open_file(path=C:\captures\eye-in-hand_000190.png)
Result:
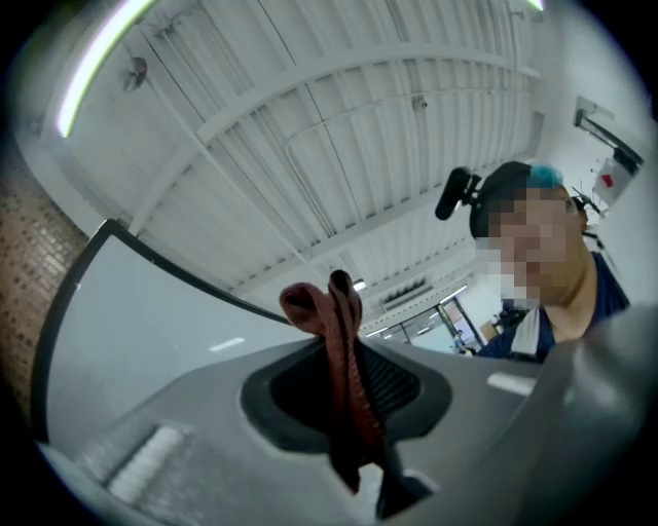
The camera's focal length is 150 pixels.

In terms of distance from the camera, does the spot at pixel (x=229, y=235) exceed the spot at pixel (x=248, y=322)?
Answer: No
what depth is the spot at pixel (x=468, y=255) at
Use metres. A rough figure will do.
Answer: 3.2 m
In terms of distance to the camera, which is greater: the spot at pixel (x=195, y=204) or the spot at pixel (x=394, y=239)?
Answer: The spot at pixel (x=394, y=239)
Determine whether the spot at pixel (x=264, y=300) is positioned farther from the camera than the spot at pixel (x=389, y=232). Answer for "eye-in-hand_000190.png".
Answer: Yes
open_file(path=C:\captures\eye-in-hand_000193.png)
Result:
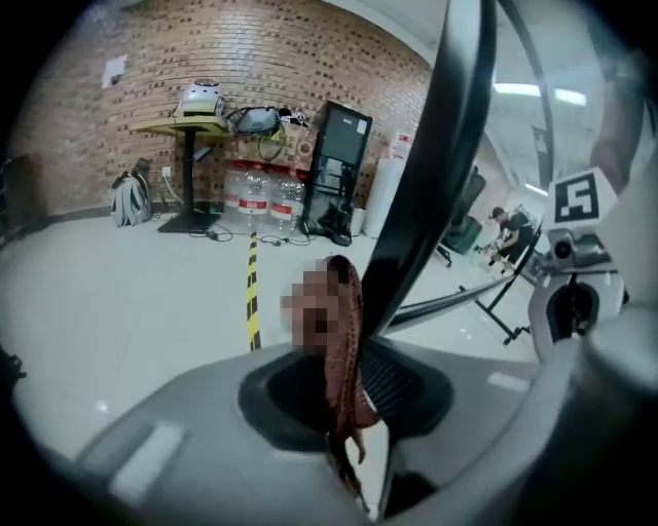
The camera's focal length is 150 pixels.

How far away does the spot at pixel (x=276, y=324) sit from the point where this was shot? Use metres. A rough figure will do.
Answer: 0.5 m
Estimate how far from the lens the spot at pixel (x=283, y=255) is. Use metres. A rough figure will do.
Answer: 0.9 m
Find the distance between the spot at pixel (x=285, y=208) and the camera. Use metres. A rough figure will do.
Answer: 1.0 m
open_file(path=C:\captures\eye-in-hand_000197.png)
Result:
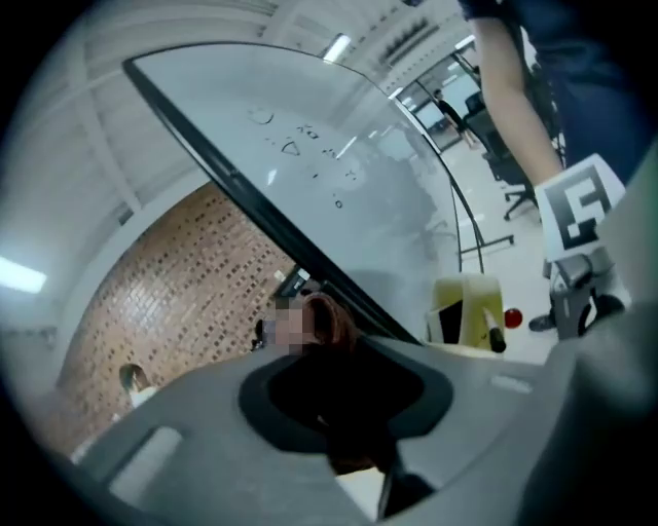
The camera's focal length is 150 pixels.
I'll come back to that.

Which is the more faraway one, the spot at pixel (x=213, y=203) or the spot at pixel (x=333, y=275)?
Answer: The spot at pixel (x=213, y=203)
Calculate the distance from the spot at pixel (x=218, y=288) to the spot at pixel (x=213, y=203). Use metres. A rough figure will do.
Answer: 0.9 m
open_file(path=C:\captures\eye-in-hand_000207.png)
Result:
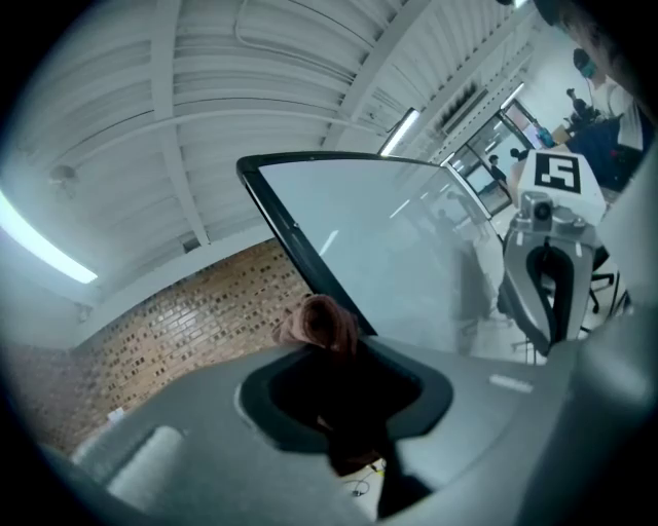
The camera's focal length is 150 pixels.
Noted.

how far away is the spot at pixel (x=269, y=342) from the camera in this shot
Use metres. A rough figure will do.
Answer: 1.3 m
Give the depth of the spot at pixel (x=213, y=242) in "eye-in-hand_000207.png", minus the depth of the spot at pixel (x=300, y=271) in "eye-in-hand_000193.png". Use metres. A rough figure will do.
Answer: 0.6 m
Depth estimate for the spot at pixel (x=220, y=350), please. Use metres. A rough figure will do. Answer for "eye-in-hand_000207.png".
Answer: 1.1 m
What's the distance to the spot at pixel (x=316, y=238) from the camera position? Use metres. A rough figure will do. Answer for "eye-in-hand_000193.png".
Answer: 1.2 m
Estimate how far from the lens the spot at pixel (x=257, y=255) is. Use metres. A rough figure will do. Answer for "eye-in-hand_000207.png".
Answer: 1.6 m
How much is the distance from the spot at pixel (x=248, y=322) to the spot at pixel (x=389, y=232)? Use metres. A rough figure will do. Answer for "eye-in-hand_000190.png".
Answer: 2.3 m
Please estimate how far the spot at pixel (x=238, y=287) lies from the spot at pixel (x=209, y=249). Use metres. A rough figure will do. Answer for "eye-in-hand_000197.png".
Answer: 0.5 m
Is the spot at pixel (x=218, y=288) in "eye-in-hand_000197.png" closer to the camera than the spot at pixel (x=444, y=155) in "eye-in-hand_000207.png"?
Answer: Yes
